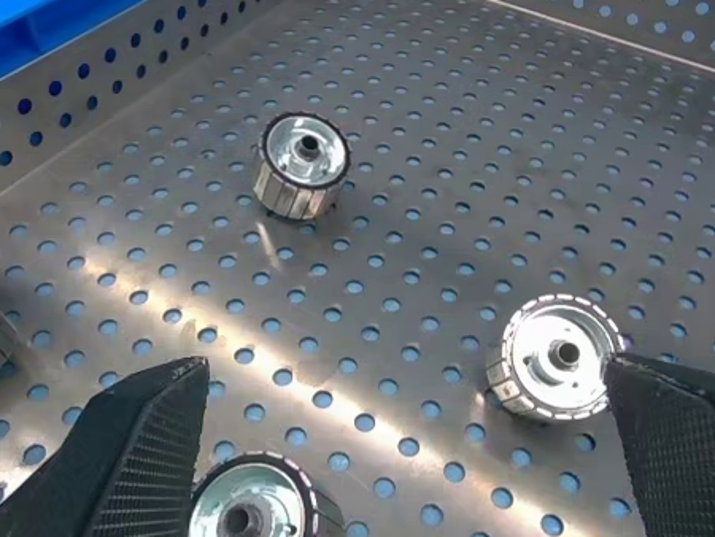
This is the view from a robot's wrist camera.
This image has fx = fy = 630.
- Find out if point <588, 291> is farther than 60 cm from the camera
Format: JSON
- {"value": false}
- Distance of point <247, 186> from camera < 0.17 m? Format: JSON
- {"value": false}
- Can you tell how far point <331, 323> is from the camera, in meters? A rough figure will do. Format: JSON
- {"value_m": 0.24}
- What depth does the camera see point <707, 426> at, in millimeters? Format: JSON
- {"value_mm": 76}
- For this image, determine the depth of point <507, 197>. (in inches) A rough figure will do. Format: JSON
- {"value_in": 12}
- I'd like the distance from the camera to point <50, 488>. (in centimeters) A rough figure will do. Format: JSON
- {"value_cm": 6}
